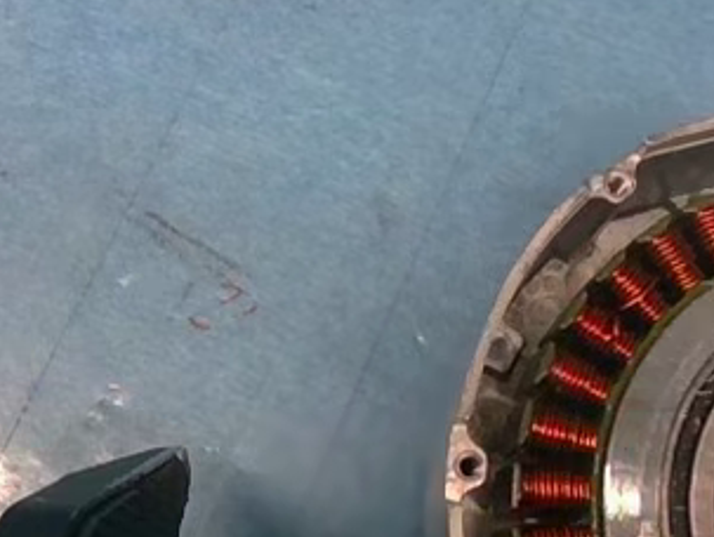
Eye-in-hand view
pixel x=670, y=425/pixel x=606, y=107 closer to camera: Pixel x=670, y=425
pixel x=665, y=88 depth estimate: 148 mm
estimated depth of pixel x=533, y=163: 142 mm
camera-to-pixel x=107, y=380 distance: 128 mm
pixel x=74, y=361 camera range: 128 mm
